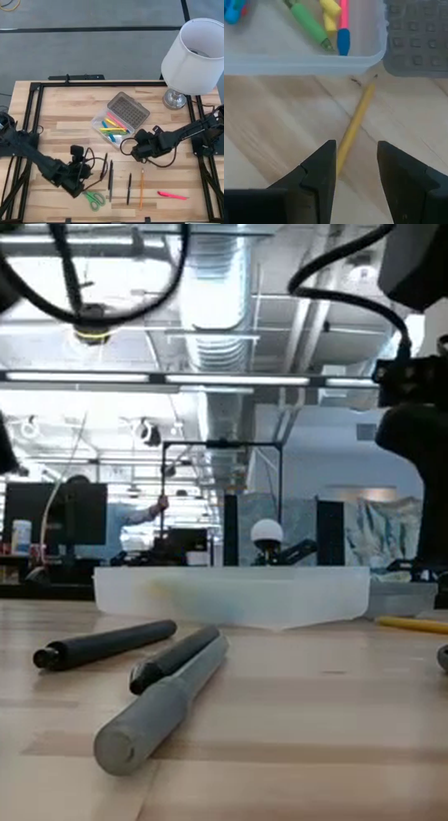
Quick sanity check: is the supply box at x=276, y=59 closer than 1 inch to the end effector tips?
no
What's the along-axis gap between the gripper tips and the yellow pencil at x=351, y=130?
1.9 inches
